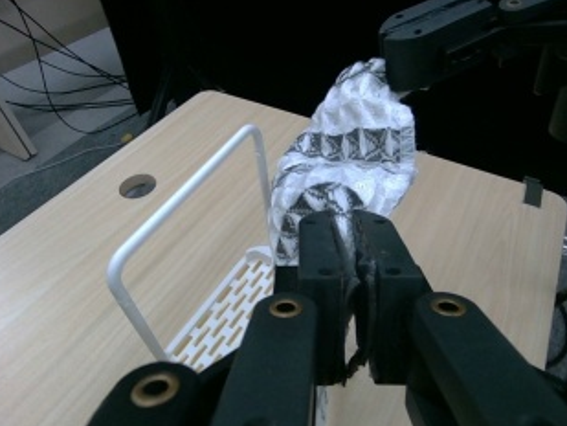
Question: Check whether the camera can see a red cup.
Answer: no

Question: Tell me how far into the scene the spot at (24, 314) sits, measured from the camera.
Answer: approximately 425 millimetres

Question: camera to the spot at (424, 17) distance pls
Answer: approximately 147 millimetres

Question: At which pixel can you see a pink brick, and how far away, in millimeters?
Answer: not visible

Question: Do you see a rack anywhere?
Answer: yes

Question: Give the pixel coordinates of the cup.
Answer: cup not visible

